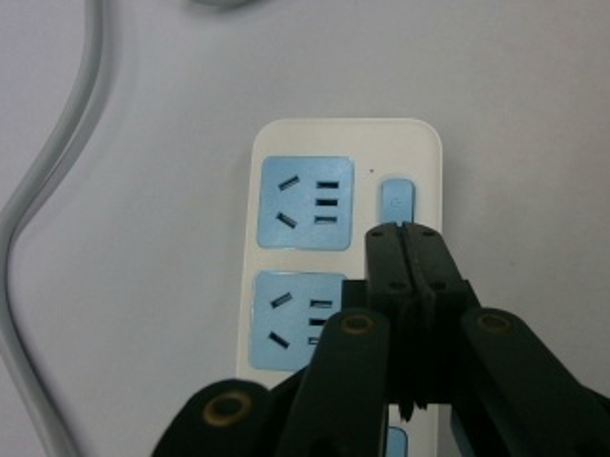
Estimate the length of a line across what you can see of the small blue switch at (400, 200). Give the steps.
Physical size: about 1.2 cm
Endpoints: (380, 200), (414, 200)
Size in the image = 414 - 380 = 34 px
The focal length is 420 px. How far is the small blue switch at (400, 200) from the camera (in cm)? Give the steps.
Depth = focal length * physical size / size in the image = 420 * 1.2 / 34 = 14.8 cm
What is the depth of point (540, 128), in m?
0.175
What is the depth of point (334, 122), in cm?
15.3
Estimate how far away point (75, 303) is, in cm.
18.5
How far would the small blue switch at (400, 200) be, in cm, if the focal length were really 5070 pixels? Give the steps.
Depth = focal length * physical size / size in the image = 5070 * 1.2 / 34 = 178.9 cm
